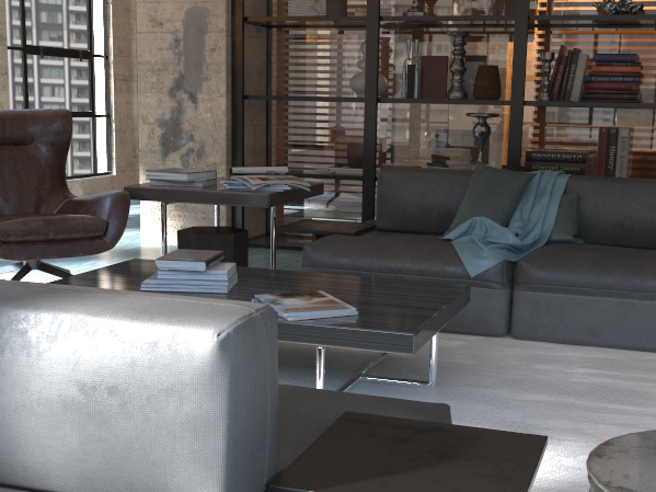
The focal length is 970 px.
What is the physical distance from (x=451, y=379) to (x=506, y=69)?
3585 millimetres

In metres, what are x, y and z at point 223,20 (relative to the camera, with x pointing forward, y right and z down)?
(6.52, -0.69, -1.49)

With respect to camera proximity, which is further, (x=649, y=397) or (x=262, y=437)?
(x=649, y=397)

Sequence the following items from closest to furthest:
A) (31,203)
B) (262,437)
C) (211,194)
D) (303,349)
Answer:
1. (262,437)
2. (303,349)
3. (211,194)
4. (31,203)

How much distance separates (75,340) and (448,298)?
2.16 metres

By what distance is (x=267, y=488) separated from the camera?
62.7 inches

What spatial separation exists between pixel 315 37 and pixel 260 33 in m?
0.40

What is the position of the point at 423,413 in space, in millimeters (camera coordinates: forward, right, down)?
(2049, 203, 357)

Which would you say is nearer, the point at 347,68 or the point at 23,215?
the point at 23,215

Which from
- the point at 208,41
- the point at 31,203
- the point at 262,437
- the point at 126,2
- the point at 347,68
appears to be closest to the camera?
the point at 262,437

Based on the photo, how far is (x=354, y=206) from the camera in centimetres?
713

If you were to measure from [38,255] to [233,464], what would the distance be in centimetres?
337

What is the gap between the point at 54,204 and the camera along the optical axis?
5.29m

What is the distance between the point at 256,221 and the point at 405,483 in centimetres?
568

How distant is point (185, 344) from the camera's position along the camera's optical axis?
1.48 meters

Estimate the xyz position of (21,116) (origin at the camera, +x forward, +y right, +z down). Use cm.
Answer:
(530, -165, -69)

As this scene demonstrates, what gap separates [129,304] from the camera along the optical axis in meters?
1.57

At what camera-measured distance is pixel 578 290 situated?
411cm

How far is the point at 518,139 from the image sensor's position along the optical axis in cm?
606

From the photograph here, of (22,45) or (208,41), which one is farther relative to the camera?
(22,45)

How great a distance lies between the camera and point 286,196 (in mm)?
4930

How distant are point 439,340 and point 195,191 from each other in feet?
4.83

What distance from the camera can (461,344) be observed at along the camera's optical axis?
163 inches
